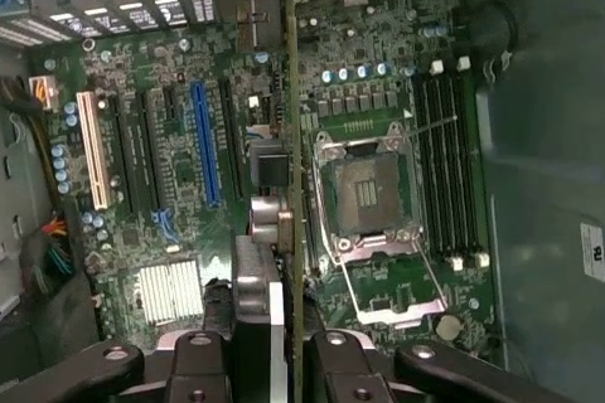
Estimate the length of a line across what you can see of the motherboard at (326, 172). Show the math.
True span ≈ 30.6 cm
Endpoints: (79, 209), (478, 150)
Apparent span = √((478 - 79)² + (209 - 150)²) = 403 px
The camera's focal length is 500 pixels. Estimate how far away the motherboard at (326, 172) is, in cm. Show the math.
Distance from the camera = focal length × true span / apparent span = 500 × 30.6 / 403 = 38.0 cm
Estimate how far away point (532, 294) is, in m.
0.335
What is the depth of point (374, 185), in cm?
37.6
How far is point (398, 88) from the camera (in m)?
0.373
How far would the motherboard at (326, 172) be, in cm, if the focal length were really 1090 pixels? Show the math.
Distance from the camera = focal length × true span / apparent span = 1090 × 30.6 / 403 = 82.8 cm
